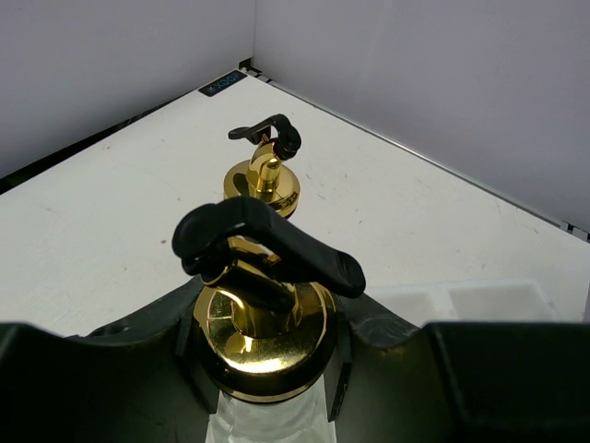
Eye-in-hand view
Need depth of point (460, 169) from the camera. (in cm) Leave out the unit.
66
Which one's nearer, point (331, 65) or point (418, 256)?
point (418, 256)
which one is more distant point (477, 307) or point (441, 39)
point (441, 39)
So is point (30, 33) further from the camera than 26 centimetres, would you say? True or false?
True.
Is point (120, 229) more distant from the camera than 20 centimetres? True or false?
True.
